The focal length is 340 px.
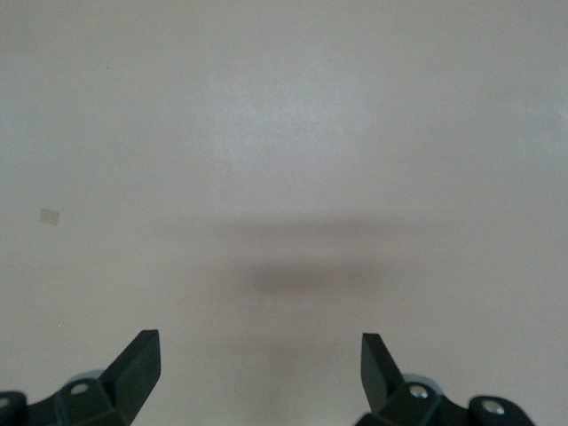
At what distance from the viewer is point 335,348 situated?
59.0 cm

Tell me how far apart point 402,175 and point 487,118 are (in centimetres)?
15.7

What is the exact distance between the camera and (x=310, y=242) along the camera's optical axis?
565 mm

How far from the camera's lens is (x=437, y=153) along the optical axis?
54.2 centimetres

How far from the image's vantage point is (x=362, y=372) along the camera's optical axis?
0.477 ft

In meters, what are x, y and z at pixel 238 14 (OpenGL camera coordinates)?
(-0.073, 0.303, -0.517)

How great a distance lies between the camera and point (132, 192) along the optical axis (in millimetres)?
557

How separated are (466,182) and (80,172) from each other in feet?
2.047

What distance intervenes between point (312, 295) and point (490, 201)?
1.070 feet

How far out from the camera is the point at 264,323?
0.585m

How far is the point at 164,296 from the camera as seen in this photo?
0.582m

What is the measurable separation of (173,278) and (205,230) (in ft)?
0.329

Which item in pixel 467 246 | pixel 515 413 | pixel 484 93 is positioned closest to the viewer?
pixel 515 413

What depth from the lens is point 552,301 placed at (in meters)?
0.572

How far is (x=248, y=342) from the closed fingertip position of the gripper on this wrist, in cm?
46.0

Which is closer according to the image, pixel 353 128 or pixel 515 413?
pixel 515 413

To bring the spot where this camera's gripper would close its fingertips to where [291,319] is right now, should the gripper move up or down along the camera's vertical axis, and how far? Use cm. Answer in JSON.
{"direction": "down", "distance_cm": 12.0}

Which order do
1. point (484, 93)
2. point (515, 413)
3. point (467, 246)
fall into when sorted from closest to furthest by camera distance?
point (515, 413) → point (484, 93) → point (467, 246)

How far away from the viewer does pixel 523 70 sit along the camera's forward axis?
1.710 ft

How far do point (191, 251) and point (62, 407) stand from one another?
482mm

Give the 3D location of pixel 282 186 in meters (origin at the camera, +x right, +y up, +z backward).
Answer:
(-0.006, 0.044, -0.553)

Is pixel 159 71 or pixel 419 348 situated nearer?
pixel 159 71

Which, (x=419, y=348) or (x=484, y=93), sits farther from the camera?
(x=419, y=348)

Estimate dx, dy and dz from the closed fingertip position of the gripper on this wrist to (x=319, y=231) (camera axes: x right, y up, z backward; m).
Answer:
(0.066, 0.032, -0.398)

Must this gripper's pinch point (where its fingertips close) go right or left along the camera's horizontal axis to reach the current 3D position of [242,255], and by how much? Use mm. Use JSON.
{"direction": "left", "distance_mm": 61}

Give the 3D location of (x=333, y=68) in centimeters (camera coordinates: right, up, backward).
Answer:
(7.2, 22.4, -52.6)

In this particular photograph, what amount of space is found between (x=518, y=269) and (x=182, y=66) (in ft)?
2.085
